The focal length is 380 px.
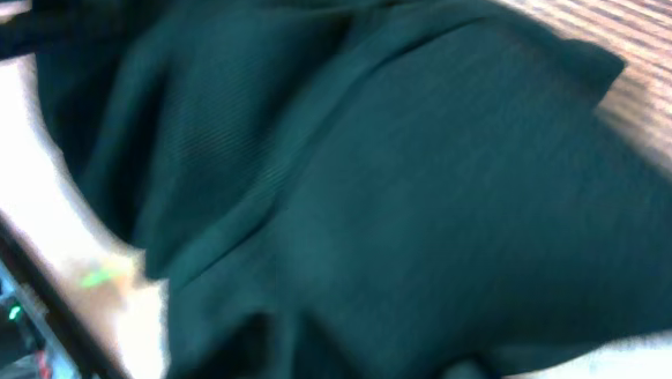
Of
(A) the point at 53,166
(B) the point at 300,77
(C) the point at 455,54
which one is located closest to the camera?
(C) the point at 455,54

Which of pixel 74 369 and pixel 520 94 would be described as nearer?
pixel 520 94

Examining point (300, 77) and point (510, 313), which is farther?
point (300, 77)

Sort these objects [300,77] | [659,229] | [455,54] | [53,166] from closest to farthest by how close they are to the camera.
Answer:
[659,229] < [455,54] < [300,77] < [53,166]

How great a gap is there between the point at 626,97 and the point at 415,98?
0.06 meters

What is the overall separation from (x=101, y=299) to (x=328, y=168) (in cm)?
29.6

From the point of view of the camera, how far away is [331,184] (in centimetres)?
12.9

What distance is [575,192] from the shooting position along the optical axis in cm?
9.9

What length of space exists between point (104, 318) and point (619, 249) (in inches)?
14.82

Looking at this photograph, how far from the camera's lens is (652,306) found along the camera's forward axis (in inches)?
3.80

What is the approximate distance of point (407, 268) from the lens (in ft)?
0.34

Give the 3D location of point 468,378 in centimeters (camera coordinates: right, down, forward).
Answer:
(2.3, 3.3, 6.4)

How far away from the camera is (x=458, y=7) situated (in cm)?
11.6

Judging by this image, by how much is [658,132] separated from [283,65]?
117 mm

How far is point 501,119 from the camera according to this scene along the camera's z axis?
10.6cm

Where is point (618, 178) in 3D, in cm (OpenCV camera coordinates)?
(7.5, -0.3, 9.7)

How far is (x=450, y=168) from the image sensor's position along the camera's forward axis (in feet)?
0.36

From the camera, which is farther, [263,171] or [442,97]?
[263,171]

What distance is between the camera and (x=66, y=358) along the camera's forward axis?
339 millimetres

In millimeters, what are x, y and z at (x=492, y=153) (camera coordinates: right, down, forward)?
(45, -11, 107)

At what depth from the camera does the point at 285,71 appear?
0.451 feet

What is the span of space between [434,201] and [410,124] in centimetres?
2.6

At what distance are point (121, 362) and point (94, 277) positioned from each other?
8.0 centimetres
